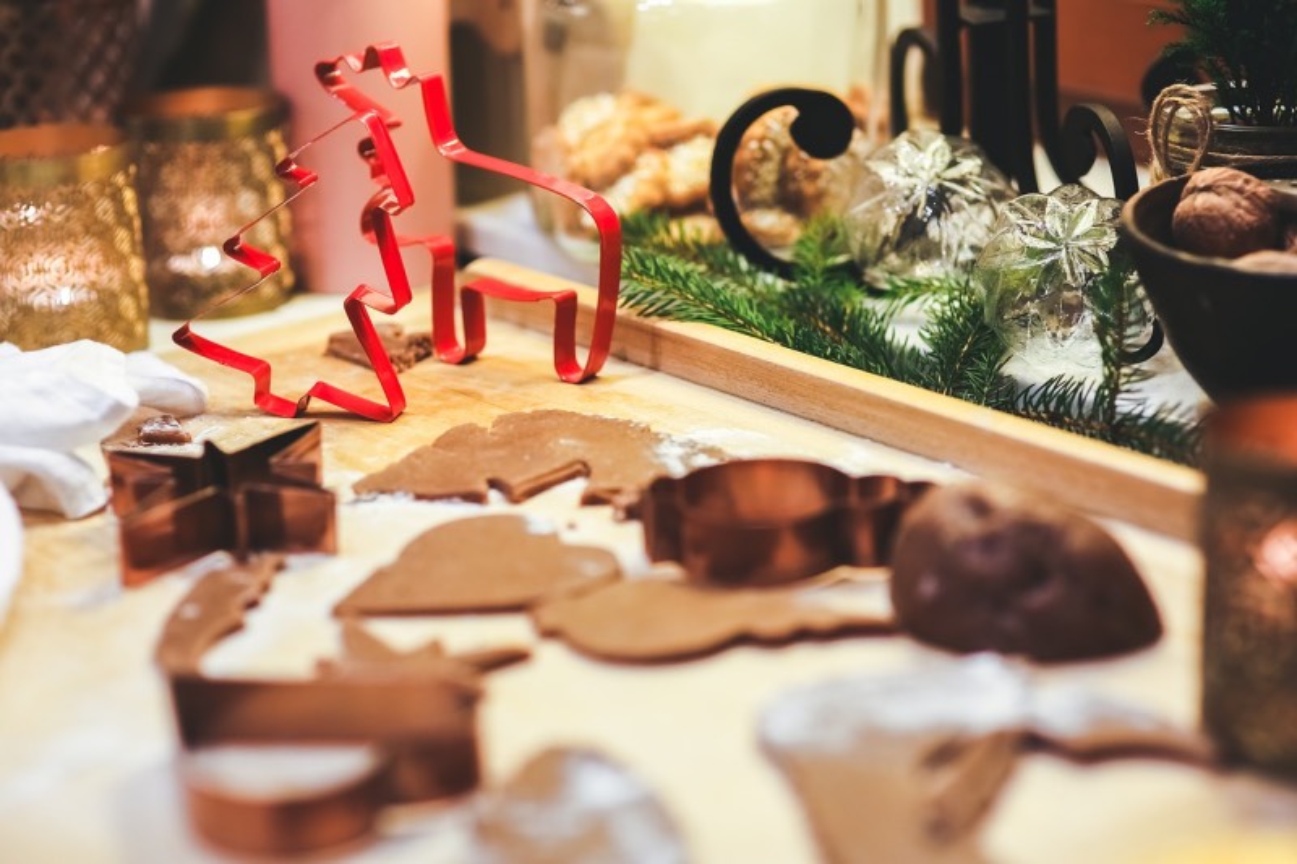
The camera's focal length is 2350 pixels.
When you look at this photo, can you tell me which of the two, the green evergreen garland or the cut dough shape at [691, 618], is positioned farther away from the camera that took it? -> green evergreen garland
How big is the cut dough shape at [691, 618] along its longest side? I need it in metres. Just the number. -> 0.103
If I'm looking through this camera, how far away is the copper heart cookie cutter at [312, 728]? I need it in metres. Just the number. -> 0.621
